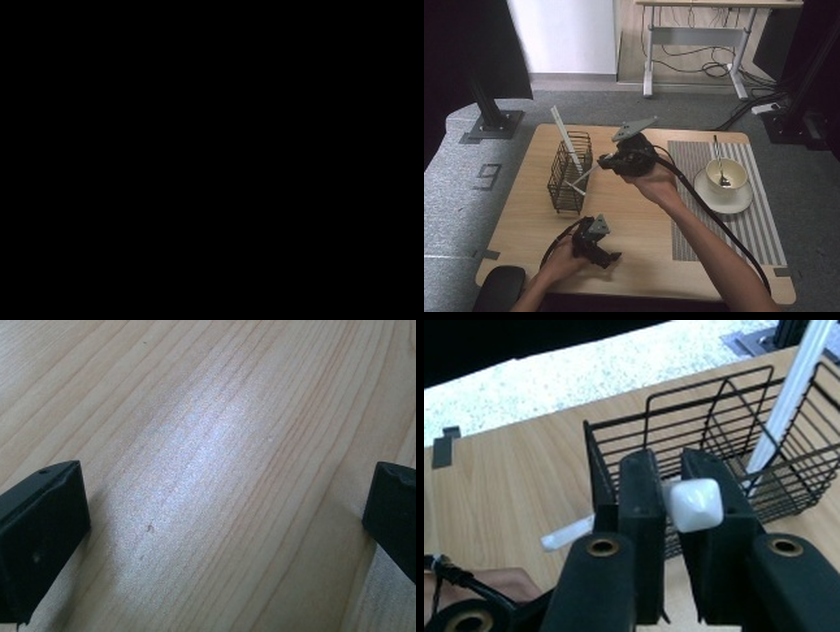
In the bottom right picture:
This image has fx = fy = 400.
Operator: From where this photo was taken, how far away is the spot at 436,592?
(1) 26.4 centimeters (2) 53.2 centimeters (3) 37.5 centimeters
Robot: (1)
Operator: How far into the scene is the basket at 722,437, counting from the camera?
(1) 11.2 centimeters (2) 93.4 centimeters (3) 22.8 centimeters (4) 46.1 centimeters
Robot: (4)
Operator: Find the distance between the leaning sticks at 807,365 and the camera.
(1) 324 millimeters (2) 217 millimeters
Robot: (1)
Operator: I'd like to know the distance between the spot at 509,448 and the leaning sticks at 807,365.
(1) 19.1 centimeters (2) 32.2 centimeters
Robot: (2)
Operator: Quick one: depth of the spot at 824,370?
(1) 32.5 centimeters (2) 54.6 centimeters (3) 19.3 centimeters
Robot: (2)
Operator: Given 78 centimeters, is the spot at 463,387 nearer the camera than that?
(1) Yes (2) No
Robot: (2)
